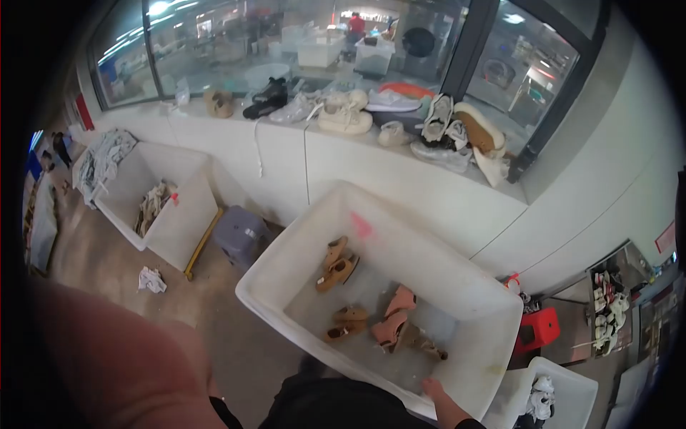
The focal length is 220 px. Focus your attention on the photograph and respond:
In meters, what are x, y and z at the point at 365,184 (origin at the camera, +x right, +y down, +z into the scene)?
(0.027, -0.189, 1.095)

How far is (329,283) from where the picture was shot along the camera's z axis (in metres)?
1.42

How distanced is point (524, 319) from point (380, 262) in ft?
4.39

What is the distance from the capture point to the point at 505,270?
1.54 meters

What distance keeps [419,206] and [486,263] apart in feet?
3.04

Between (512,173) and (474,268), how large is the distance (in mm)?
539

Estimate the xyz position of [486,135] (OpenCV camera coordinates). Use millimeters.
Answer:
(531, -360, 758)

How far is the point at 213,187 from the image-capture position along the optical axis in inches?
61.24

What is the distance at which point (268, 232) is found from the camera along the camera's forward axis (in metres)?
1.55

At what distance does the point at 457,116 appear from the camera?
0.83 metres

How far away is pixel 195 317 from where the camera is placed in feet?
4.30

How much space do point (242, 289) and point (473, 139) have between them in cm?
114.7

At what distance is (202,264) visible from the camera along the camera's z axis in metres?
1.58

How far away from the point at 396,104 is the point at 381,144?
0.21 metres

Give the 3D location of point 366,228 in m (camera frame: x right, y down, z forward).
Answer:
(0.036, 0.038, 1.268)

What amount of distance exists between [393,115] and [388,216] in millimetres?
520

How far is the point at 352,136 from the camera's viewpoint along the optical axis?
0.94 meters

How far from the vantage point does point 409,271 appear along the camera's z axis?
121.5 centimetres
